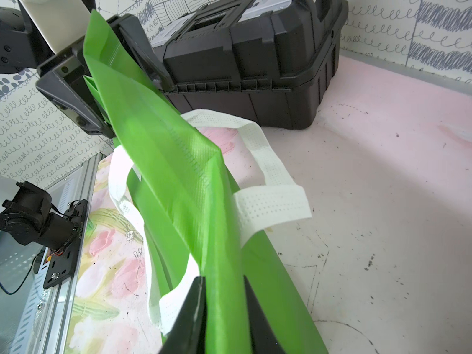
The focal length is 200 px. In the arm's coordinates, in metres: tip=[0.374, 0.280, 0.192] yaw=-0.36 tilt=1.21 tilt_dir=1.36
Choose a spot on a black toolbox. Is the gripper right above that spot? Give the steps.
Black toolbox: at (255, 68)
Where the gripper would land: (276, 328)
Error right in the picture ≈ 0.040 m, after correcting for the viewing angle (in raw pixels, the point is left of the landing spot)
Error up in the picture ≈ 0.296 m
Picture right, in the arm's axes = (cos(yaw), sin(yaw)) = (cos(-0.36), sin(-0.36)) = (0.936, -0.352)
Picture up, in the arm's axes = (-sin(yaw), cos(yaw)) = (0.352, 0.936)
Move = error right · picture right + error up · picture up = 0.040 · (0.936, -0.352) + 0.296 · (0.352, 0.936) = (0.142, 0.263) m
Goal = tip + move = (0.374, 0.280) + (0.142, 0.263) = (0.516, 0.543) m
Distance to move = √(0.142² + 0.263²) = 0.299 m
Lined up (within 0.02 m)? 0.299 ≥ 0.02, so no
